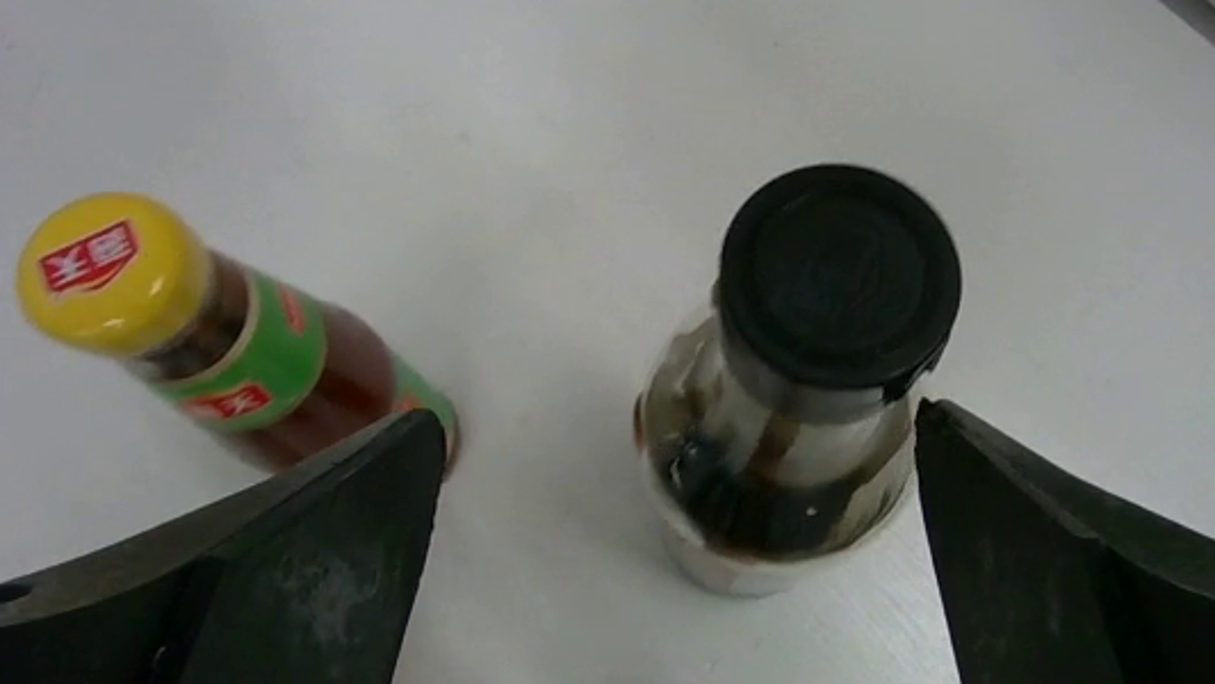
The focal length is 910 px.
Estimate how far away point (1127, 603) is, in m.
0.075
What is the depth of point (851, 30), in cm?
42.3
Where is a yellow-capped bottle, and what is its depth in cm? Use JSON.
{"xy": [265, 363], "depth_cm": 21.4}
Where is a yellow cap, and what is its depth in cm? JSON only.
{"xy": [115, 277], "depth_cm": 17.3}
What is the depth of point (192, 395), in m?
0.207
